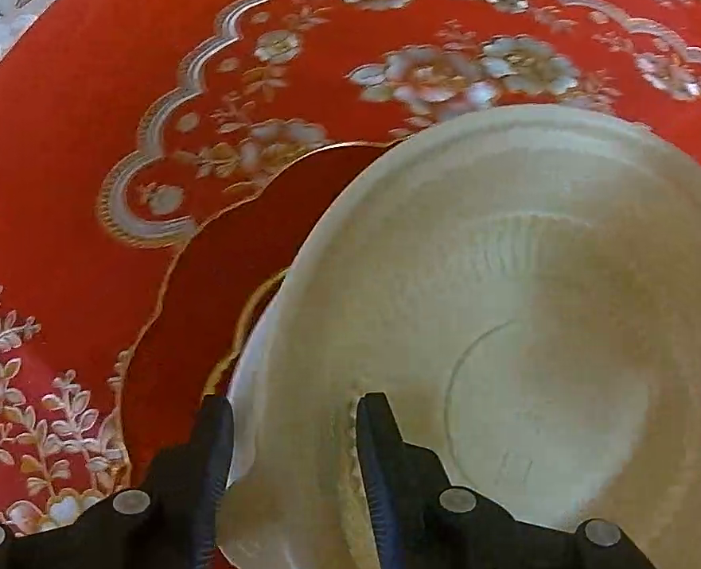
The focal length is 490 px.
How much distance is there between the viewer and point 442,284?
13.4cm

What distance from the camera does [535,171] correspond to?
122 mm

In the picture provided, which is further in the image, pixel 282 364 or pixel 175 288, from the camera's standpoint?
pixel 175 288

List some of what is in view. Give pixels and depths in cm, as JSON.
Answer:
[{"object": "large cream bowl", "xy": [540, 318], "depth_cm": 14.1}]

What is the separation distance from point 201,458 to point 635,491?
0.131 m

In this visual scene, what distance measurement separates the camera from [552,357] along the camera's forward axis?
140mm

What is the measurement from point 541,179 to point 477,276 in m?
0.033

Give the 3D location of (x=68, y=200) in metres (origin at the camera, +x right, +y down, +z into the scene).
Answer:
(-0.145, -0.044, 0.222)

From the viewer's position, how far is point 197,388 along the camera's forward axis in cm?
14.3

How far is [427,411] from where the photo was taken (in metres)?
0.132

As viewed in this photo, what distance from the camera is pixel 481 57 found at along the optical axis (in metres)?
0.250

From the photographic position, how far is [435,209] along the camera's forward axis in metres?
0.122

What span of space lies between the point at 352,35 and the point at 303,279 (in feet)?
0.701

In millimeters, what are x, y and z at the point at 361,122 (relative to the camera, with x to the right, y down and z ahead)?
(7, -79, 233)

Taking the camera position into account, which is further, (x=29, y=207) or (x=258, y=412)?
(x=29, y=207)

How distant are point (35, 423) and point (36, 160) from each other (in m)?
0.150

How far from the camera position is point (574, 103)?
0.784ft

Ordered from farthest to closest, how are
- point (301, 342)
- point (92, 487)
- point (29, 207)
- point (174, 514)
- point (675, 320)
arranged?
point (29, 207)
point (92, 487)
point (675, 320)
point (301, 342)
point (174, 514)
